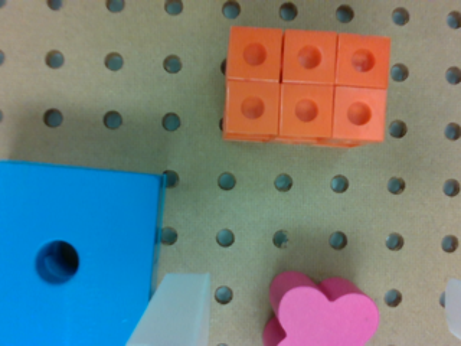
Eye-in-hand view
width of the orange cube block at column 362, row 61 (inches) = 0.7
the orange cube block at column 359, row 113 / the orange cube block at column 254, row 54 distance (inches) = 1.7
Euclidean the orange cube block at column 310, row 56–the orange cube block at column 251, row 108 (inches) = 1.1
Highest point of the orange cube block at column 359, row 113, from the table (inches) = 1.5
